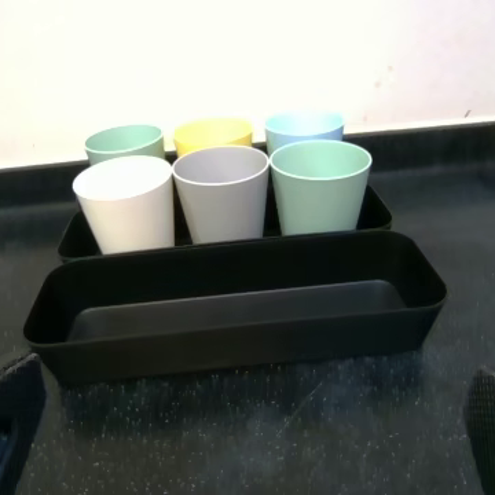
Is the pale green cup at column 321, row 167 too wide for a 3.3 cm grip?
yes

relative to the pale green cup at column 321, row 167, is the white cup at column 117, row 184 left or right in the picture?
left

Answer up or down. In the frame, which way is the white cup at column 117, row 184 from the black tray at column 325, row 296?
up

